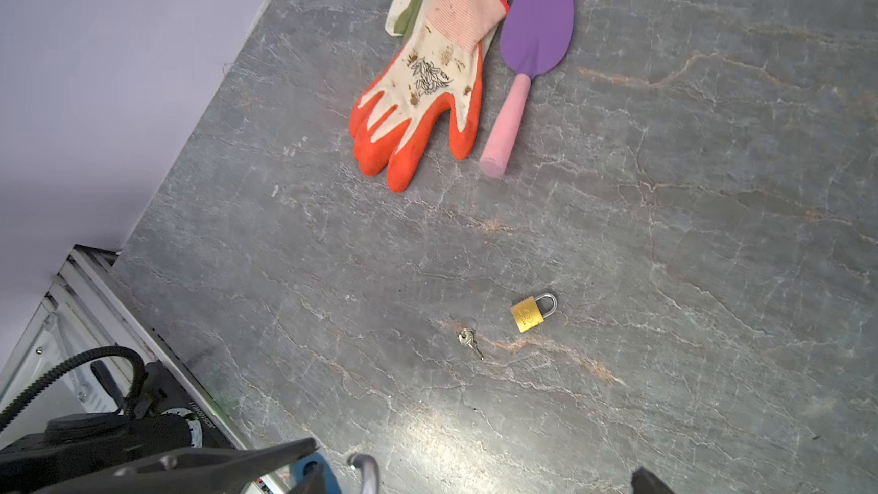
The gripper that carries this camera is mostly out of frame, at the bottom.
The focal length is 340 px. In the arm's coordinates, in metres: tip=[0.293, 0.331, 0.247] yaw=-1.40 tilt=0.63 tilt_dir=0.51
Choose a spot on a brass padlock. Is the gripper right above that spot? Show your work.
Brass padlock: at (529, 315)
Where the gripper would land: (533, 385)
Offset right in the image ≈ -0.003 m
Offset up in the image ≈ 0.061 m
Image right, in the arm's axes = (cos(yaw), sin(yaw)) = (cos(-1.40), sin(-1.40)) = (0.170, -0.985)
Image up, in the arm's axes = (-sin(yaw), cos(yaw)) = (0.985, 0.170)
Move = offset right × image right + offset up × image up = -0.003 × (0.170, -0.985) + 0.061 × (0.985, 0.170) = (0.060, 0.013) m
Goal = tip + move = (0.293, 0.331) + (0.060, 0.013) = (0.353, 0.344) m
Length of the move = √(0.060² + 0.013²) = 0.061 m
Lined up (within 0.02 m)? 0.061 ≥ 0.02, so no
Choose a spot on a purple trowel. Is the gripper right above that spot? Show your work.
Purple trowel: at (536, 37)
Where the gripper would land: (533, 385)
Offset right in the image ≈ 0.010 m
Offset up in the image ≈ 0.325 m
Image right, in the arm's axes = (cos(yaw), sin(yaw)) = (cos(-1.40), sin(-1.40)) = (0.170, -0.985)
Image up, in the arm's axes = (-sin(yaw), cos(yaw)) = (0.985, 0.170)
Move = offset right × image right + offset up × image up = 0.010 × (0.170, -0.985) + 0.325 × (0.985, 0.170) = (0.322, 0.045) m
Goal = tip + move = (0.293, 0.331) + (0.322, 0.045) = (0.615, 0.376) m
Length of the move = √(0.322² + 0.045²) = 0.325 m
Lined up (within 0.02 m)? 0.325 ≥ 0.02, so no
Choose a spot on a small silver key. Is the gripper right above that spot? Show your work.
Small silver key: at (468, 335)
Where the gripper would land: (533, 385)
Offset right in the image ≈ -0.063 m
Offset up in the image ≈ 0.044 m
Image right, in the arm's axes = (cos(yaw), sin(yaw)) = (cos(-1.40), sin(-1.40)) = (0.170, -0.985)
Image up, in the arm's axes = (-sin(yaw), cos(yaw)) = (0.985, 0.170)
Move = offset right × image right + offset up × image up = -0.063 × (0.170, -0.985) + 0.044 × (0.985, 0.170) = (0.033, 0.070) m
Goal = tip + move = (0.293, 0.331) + (0.033, 0.070) = (0.326, 0.401) m
Length of the move = √(0.033² + 0.070²) = 0.077 m
Lined up (within 0.02 m)? 0.077 ≥ 0.02, so no
